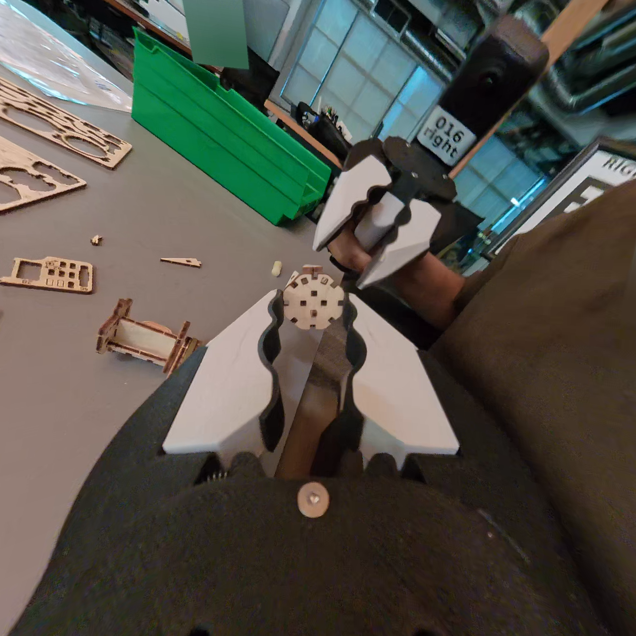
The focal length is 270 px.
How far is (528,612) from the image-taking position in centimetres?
3.8

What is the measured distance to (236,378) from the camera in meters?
0.081

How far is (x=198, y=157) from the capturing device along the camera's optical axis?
407 millimetres

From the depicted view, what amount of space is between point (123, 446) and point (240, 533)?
3.7cm

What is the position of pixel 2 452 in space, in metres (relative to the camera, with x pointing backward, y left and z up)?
(-0.103, 0.122, -0.052)

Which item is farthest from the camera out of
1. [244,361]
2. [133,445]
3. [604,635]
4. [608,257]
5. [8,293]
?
[608,257]

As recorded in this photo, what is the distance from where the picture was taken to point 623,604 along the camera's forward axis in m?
0.098

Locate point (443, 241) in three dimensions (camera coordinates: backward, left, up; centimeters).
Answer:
(-188.0, -88.3, 53.6)

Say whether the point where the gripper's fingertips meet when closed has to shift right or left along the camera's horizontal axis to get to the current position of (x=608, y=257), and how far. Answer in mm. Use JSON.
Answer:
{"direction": "right", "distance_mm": 205}

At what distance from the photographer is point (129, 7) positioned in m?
1.639

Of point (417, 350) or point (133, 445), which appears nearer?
point (133, 445)

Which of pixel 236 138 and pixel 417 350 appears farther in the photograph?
pixel 236 138

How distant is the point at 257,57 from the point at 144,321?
10.859ft

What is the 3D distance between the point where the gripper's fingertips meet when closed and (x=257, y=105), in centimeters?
347.1

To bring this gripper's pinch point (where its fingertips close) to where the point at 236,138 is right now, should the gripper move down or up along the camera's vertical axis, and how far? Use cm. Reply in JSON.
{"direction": "up", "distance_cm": 24.0}

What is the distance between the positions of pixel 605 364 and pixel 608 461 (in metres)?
0.054

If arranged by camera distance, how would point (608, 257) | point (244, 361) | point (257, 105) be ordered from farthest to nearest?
point (257, 105) → point (608, 257) → point (244, 361)

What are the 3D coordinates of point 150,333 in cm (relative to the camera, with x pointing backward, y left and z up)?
(-13.8, 8.7, -0.8)

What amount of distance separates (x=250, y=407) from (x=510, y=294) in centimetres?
25.6

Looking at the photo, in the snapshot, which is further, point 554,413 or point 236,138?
point 236,138

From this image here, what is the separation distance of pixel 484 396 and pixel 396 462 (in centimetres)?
16.9

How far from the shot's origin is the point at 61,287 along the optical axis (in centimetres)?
15.8

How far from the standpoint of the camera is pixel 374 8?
4447 millimetres

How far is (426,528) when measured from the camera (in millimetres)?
47

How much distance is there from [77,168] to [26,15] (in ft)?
1.590

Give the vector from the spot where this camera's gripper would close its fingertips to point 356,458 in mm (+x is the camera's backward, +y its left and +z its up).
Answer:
(-59, -31, -126)

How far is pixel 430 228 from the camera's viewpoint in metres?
0.183
